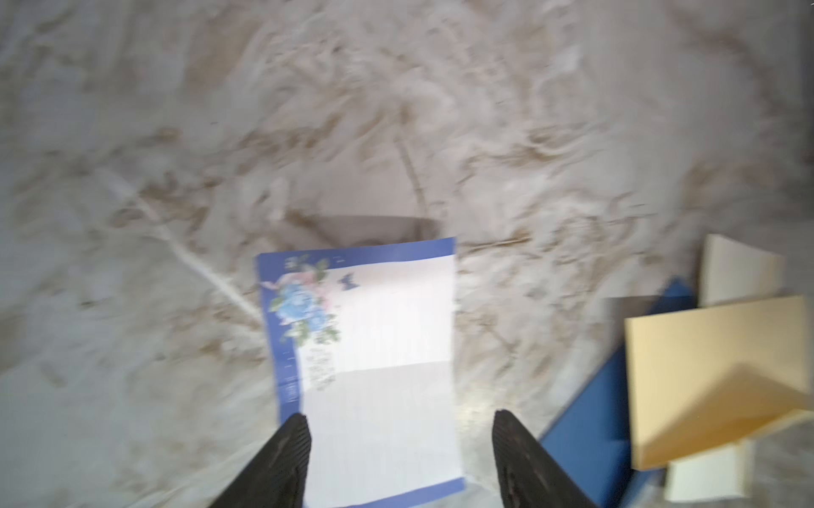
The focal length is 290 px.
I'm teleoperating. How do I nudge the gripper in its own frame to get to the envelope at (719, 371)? Right: 272 mm, then down: 98 mm, then forward: 116 mm.
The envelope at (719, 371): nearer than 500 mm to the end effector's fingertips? Yep.
